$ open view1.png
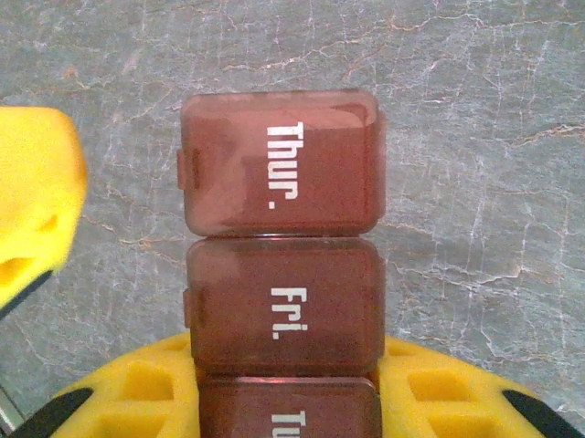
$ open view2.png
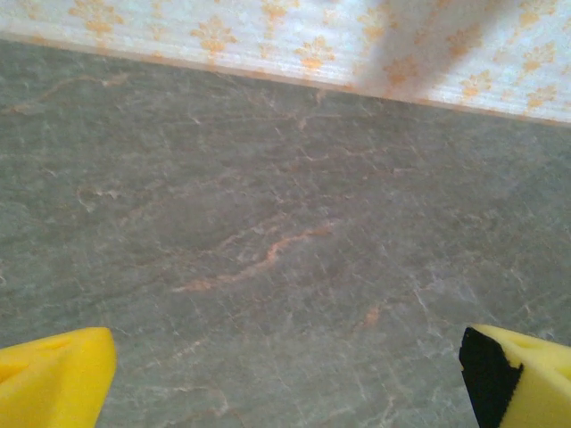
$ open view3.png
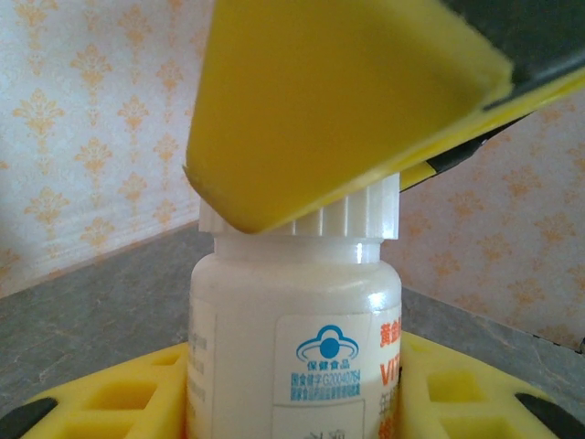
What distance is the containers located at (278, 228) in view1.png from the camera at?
The camera is separated from the containers located at (278, 228) in view1.png by 0.069 m.

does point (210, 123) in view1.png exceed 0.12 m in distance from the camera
nope

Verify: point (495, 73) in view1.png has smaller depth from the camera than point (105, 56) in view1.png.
yep

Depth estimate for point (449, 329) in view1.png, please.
The scene depth at point (449, 329) in view1.png is 0.171 m.

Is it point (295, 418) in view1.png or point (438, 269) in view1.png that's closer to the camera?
Of point (438, 269) in view1.png and point (295, 418) in view1.png, the one nearer the lens is point (295, 418) in view1.png.

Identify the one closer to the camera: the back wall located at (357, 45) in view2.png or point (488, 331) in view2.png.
From the camera's viewpoint, the closer of the back wall located at (357, 45) in view2.png and point (488, 331) in view2.png is point (488, 331) in view2.png.

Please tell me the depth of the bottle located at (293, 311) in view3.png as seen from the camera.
The camera is separated from the bottle located at (293, 311) in view3.png by 0.055 m.

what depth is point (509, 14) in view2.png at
The distance from the camera to point (509, 14) in view2.png comes out to 0.487 m.

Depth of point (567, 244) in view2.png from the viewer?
The depth of point (567, 244) in view2.png is 0.470 m.

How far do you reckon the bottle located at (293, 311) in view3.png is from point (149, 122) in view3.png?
The distance separating the bottle located at (293, 311) in view3.png and point (149, 122) in view3.png is roughly 0.619 m.

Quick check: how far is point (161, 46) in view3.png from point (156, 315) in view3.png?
The vector from point (161, 46) in view3.png to point (156, 315) in view3.png has a length of 0.418 m.

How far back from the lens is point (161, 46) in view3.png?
Point (161, 46) in view3.png is at a depth of 0.573 m.

